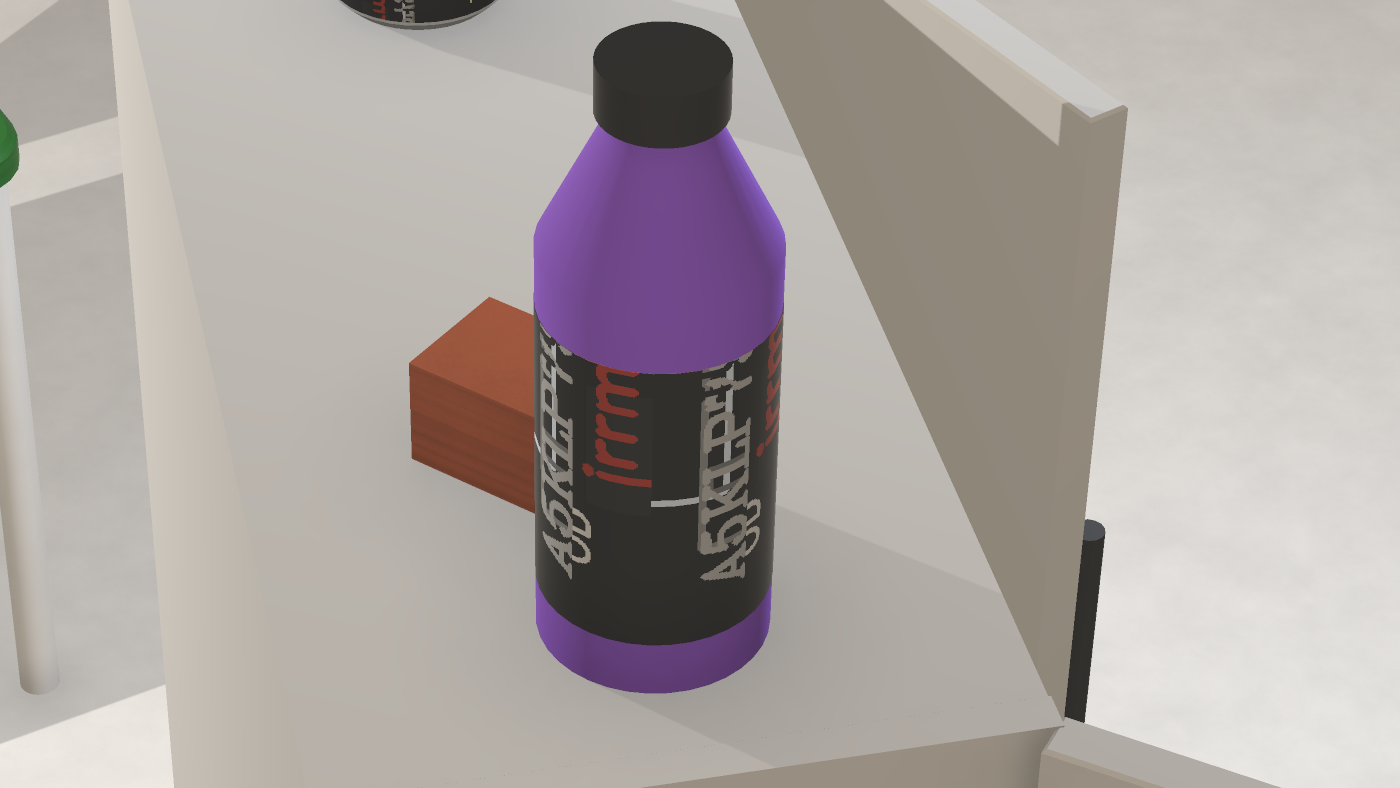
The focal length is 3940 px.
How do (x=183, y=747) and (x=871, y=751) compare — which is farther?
(x=183, y=747)

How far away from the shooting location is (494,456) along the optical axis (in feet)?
3.17

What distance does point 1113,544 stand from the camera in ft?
9.67

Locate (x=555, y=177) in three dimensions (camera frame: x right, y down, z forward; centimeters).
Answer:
(-4.0, -6.0, 108.2)

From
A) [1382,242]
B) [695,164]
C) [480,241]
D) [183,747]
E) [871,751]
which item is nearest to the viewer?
[695,164]

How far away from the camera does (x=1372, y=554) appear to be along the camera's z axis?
2.94 m

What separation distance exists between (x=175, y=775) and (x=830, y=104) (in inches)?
15.30

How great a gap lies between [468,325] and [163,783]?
5.889ft

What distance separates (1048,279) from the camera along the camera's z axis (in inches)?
45.49

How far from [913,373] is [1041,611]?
0.09 meters

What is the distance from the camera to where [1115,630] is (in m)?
2.87

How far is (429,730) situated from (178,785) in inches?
21.10

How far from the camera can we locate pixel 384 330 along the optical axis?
1025mm

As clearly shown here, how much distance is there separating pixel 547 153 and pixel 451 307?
76 millimetres

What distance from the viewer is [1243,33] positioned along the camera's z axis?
3.51 metres

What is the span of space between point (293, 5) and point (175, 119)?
0.219 feet

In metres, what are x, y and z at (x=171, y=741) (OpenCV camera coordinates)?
(-0.192, 0.126, 1.431)

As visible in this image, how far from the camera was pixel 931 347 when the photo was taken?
4.009 feet

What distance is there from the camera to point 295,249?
1.05 m

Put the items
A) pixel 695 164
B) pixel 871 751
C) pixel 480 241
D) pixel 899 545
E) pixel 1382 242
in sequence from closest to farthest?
pixel 695 164 → pixel 871 751 → pixel 899 545 → pixel 480 241 → pixel 1382 242

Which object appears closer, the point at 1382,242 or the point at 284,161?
the point at 284,161

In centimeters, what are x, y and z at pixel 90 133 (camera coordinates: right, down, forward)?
(-51.9, -22.2, 335.0)
